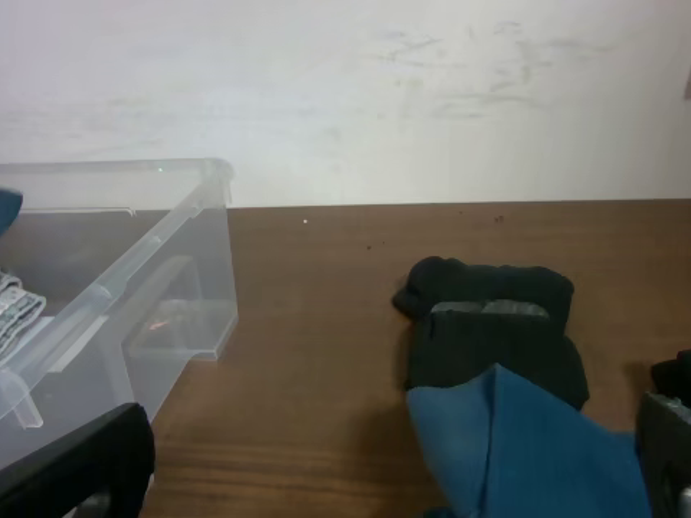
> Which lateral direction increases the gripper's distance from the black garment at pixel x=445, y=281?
Left.
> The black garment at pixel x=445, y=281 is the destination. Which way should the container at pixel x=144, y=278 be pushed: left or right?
Right.
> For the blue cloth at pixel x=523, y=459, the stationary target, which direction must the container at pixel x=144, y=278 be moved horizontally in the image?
Right.
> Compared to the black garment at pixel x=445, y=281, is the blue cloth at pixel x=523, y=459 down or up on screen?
Down.
